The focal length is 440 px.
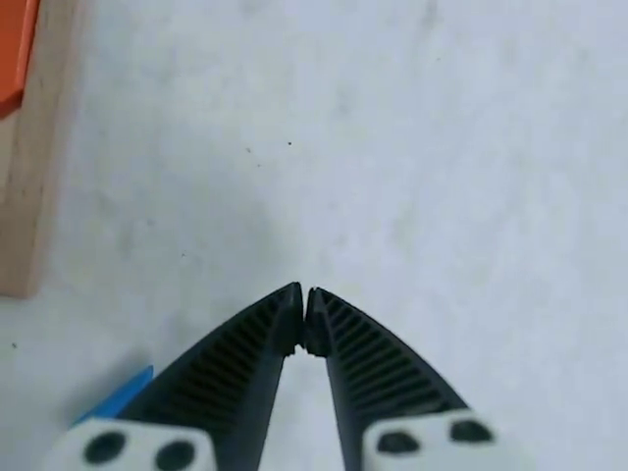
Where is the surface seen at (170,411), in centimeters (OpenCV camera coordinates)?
(-2.8, 3.2, 8.2)

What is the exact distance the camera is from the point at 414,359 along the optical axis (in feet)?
0.317

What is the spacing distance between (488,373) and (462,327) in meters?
0.019

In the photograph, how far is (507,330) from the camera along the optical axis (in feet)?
0.507

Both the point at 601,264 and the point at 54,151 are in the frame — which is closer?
the point at 54,151

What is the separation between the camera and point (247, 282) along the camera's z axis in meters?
0.146

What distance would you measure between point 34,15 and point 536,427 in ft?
0.687

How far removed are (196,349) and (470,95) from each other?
120 millimetres

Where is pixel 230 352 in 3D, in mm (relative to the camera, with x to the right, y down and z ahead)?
(-21, 26, 99)

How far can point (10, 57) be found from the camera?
128 millimetres

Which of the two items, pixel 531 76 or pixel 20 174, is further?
pixel 531 76

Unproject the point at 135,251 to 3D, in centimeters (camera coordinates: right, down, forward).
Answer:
(-6.0, 0.5, 14.3)

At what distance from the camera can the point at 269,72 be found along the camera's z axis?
0.145 m

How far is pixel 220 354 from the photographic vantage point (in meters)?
0.098

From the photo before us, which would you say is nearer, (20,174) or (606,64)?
(20,174)

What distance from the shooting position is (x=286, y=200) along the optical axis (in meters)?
0.147

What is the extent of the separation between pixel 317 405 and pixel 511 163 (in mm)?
106

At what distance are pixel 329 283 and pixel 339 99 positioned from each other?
0.061 meters

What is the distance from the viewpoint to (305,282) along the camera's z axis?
148 millimetres

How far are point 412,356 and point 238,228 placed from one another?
74 millimetres

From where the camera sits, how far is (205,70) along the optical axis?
0.143m
